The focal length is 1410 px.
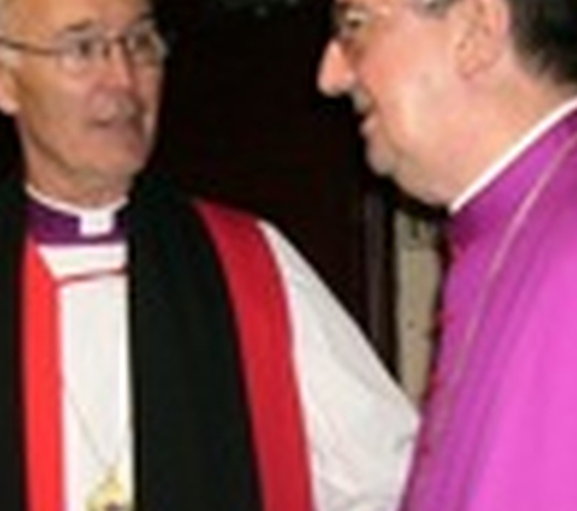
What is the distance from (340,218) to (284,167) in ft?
1.01

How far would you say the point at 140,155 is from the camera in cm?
227

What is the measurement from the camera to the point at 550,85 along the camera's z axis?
5.22ft

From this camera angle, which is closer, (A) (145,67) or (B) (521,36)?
(B) (521,36)

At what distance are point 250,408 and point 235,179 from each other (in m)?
2.17

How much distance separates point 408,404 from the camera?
230 cm

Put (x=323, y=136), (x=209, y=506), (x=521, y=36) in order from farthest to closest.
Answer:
(x=323, y=136) > (x=209, y=506) > (x=521, y=36)

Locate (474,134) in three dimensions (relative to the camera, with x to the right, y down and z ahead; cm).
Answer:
(21, -13, 159)

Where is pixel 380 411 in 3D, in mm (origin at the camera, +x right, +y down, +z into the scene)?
(147, 248, 2230)

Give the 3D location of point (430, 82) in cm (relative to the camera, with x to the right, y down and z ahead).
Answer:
(16, -19, 157)

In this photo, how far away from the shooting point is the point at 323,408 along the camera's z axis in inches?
89.3

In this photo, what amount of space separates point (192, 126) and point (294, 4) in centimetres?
61

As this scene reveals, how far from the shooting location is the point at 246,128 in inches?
170

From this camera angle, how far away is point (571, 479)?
1336 mm

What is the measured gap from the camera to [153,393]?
223 cm

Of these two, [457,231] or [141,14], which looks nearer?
[457,231]

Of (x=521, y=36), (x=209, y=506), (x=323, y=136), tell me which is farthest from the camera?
(x=323, y=136)

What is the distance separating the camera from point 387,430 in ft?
7.25

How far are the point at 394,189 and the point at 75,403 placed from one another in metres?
1.70

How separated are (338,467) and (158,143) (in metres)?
2.52

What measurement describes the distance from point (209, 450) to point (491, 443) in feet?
2.90

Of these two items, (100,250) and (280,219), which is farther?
(280,219)

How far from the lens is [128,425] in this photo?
90.6 inches
